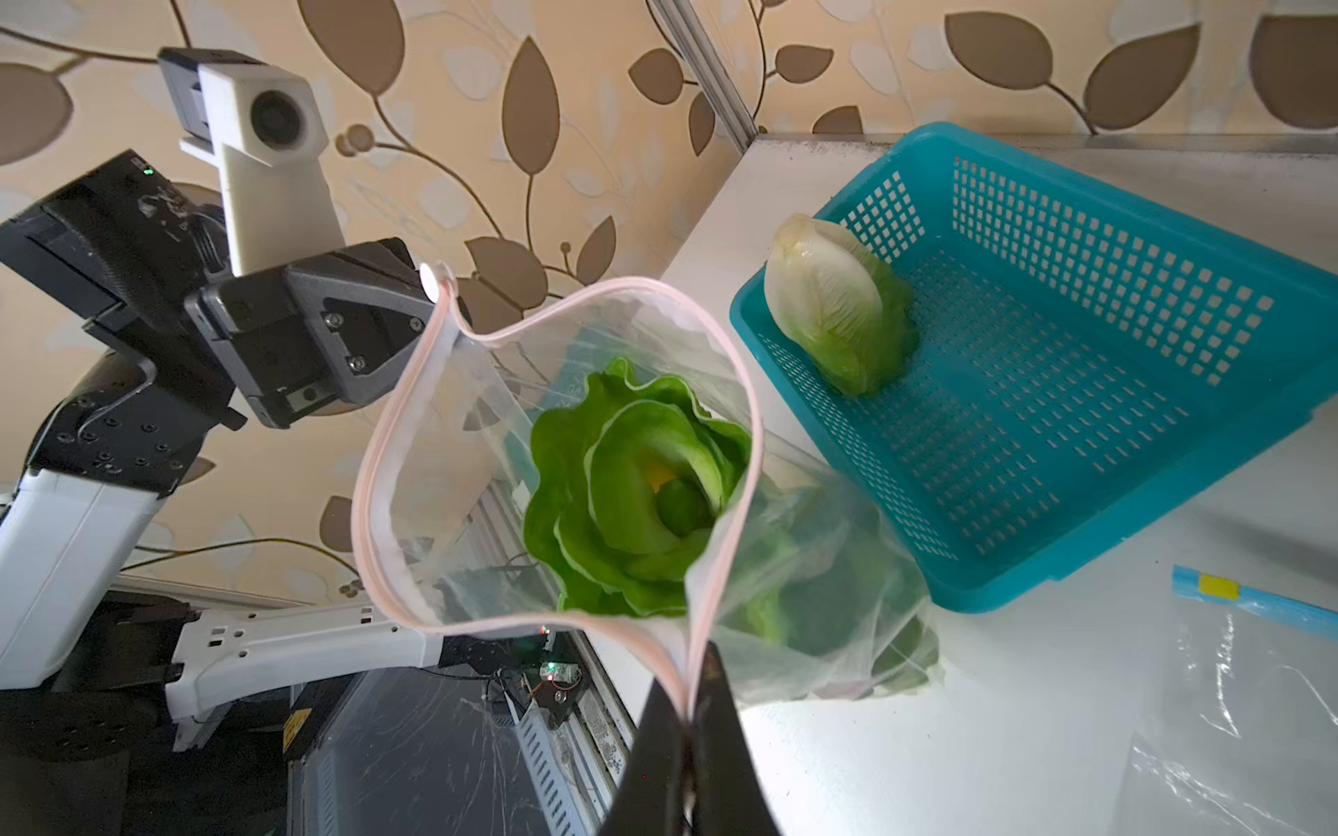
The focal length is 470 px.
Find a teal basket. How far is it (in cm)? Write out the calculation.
Location: (1126, 352)
Edges: (906, 137), (1183, 501)
Size in pixels = sqrt((1183 - 906)^2 + (501 - 137)^2) = 457 px
Physical size: about 36.5 cm
Distance = focal length * physical size / size in pixels = 470 * 36.5 / 457 = 37.5 cm
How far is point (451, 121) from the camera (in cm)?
60.6
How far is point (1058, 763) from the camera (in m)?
0.301
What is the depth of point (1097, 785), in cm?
28.8
